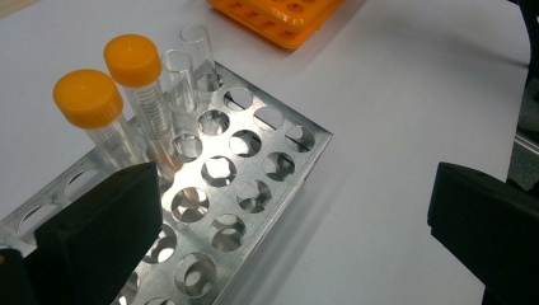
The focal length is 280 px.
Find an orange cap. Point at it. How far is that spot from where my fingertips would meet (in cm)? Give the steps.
Where the fingertips would meet: at (293, 170), depth ≈ 11.4 cm
Orange cap: at (131, 54), depth ≈ 11.2 cm
Ahead = object depth - fingertip depth = 11.2 - 11.4 = -0.2 cm
Right of the fingertips ≈ -6.6 cm
Down from the fingertips ≈ -4.8 cm
Total distance = √(ahead² + right² + down²) = √((-0.2)² + (-6.6)² + (-4.8)²) = 8.2 cm
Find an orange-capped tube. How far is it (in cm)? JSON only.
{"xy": [87, 98], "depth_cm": 10.0}
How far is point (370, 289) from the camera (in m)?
0.204
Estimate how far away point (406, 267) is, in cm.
21.6
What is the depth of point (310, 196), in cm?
23.2
